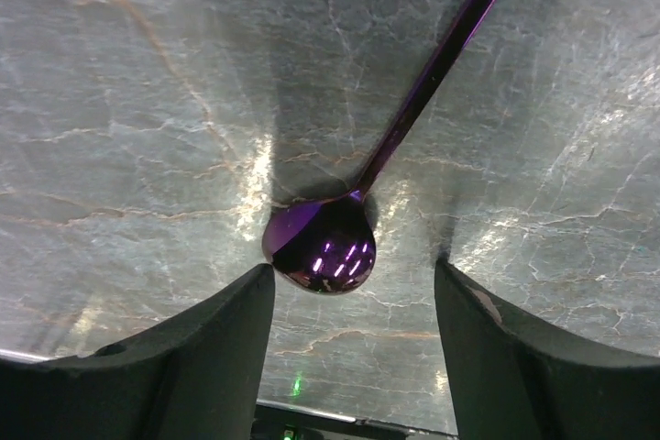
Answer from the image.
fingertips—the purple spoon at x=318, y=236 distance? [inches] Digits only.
1.1
